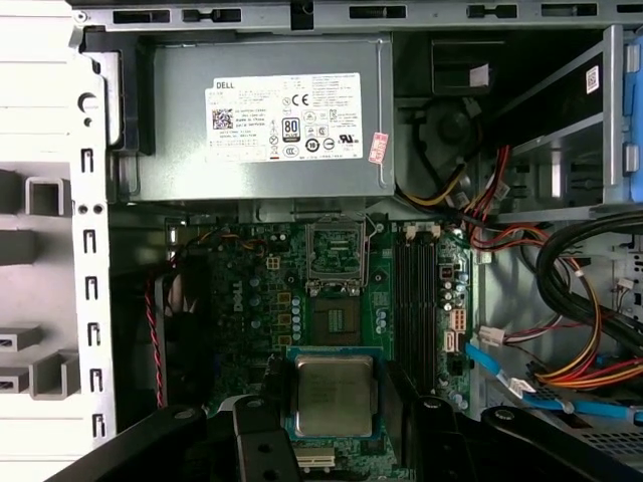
Planning a pinch grasp: is the grey power supply near <261, 131> narrower than the 42 millimetres finger gap? Yes or no?

no

Along whichever side is longest, how long is the grey power supply near <261, 131>? Tell me briefly.

Roughly 119 millimetres.

I need to know which of the grey power supply near <261, 131> and the cpu near <333, 393> is farther from the camera. Answer in a sentence.

The grey power supply is more distant.

How much distance lies between the bare socket near <337, 323> and the cpu near <333, 393>, point to point? Answer in a sentence.

I'd say 191 millimetres.

